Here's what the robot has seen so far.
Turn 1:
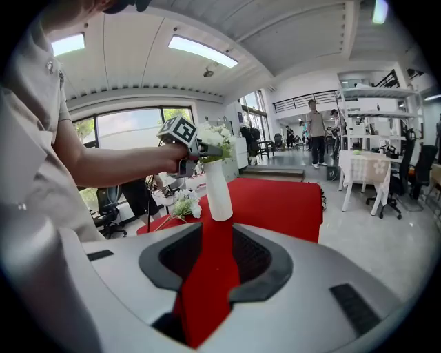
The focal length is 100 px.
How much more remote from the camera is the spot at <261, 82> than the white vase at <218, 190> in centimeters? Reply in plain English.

The distance from the camera to the spot at <261, 82> minus the distance to the white vase at <218, 190> comes out to 185 centimetres.

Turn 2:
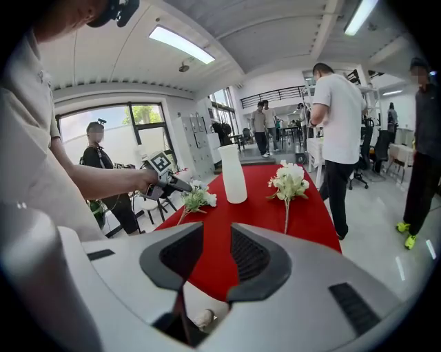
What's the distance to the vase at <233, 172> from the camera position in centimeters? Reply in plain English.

In this image, the depth of the vase at <233, 172> is roughly 39 centimetres.

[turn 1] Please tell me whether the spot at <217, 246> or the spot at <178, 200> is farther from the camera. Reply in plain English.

Seen from the camera, of the spot at <217, 246> and the spot at <178, 200> the further one is the spot at <178, 200>.

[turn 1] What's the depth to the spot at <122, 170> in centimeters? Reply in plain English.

The depth of the spot at <122, 170> is 18 centimetres.

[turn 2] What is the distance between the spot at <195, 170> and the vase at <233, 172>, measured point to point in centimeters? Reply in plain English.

The direct distance between the spot at <195, 170> and the vase at <233, 172> works out to 253 centimetres.

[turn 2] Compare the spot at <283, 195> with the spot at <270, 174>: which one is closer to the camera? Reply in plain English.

Comparing the spot at <283, 195> and the spot at <270, 174>, the smaller distance from the camera belongs to the spot at <283, 195>.

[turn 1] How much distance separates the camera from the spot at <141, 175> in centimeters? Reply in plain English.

The range from the camera to the spot at <141, 175> is 22 centimetres.

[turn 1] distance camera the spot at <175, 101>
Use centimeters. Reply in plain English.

The spot at <175, 101> has a depth from the camera of 239 centimetres.

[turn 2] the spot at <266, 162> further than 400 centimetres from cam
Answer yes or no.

No

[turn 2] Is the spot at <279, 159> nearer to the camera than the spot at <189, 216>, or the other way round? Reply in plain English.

Weighing the spot at <189, 216> against the spot at <279, 159> for camera distance, the nearer is the spot at <189, 216>.

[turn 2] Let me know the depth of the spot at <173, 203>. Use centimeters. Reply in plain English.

Relative to the camera, the spot at <173, 203> sits at a depth of 211 centimetres.

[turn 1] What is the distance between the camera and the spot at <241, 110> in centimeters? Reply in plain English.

The camera sees the spot at <241, 110> at a depth of 413 centimetres.

